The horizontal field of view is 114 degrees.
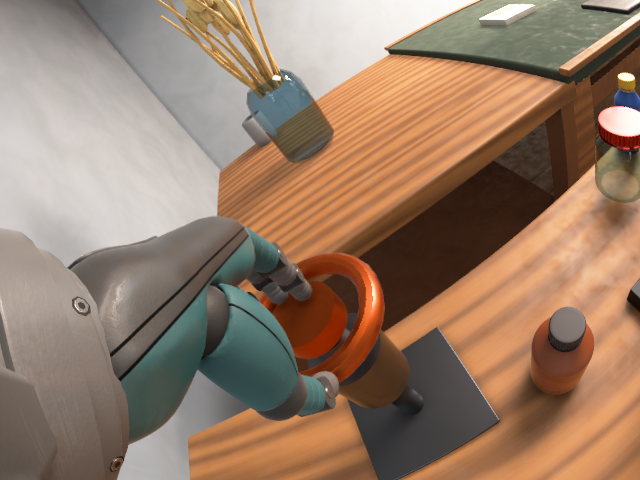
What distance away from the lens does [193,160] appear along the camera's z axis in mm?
2739

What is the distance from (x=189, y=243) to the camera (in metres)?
0.09

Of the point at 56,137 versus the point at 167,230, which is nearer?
the point at 56,137

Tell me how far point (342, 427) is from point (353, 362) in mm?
286

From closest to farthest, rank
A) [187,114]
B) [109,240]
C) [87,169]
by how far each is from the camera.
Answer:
[109,240]
[87,169]
[187,114]

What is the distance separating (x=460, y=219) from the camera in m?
1.11

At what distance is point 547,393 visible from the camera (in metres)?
0.27

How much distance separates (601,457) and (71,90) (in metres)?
2.38

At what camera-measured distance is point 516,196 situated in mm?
1017

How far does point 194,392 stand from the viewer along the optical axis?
1.06 meters

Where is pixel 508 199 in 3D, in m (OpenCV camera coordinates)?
(0.691, -0.148, 1.031)

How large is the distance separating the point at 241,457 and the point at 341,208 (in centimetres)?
55.0

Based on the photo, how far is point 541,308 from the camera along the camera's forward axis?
339mm

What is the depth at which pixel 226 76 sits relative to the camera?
2.86 metres

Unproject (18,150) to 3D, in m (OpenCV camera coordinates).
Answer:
(-1.164, -0.346, 0.813)

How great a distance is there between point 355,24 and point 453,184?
10.190 feet

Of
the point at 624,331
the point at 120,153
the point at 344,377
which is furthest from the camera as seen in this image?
the point at 120,153

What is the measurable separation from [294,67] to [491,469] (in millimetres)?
3439

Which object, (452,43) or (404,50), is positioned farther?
(404,50)

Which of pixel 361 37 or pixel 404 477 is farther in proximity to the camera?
pixel 361 37

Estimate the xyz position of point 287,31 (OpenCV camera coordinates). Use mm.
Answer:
(-328, -2106, 2758)

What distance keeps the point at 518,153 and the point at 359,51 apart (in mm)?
2305

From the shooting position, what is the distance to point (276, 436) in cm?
42.5
